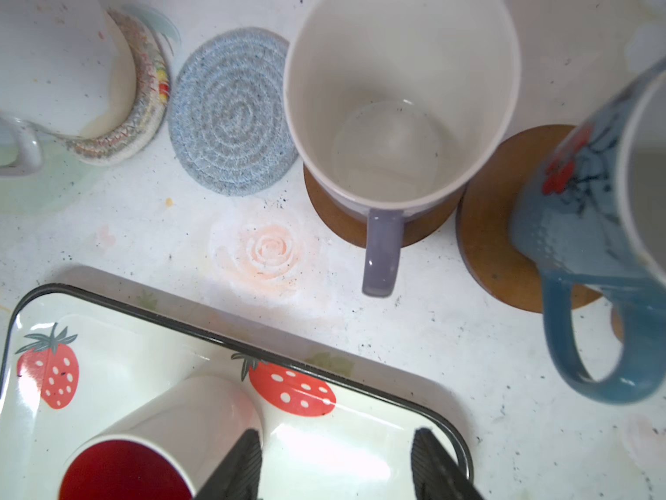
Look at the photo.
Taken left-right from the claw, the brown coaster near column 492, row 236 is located 103 mm to the right.
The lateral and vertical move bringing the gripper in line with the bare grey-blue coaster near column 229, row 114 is 74 mm to the left and 91 mm up.
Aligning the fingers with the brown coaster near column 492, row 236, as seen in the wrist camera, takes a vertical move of 24 mm up.
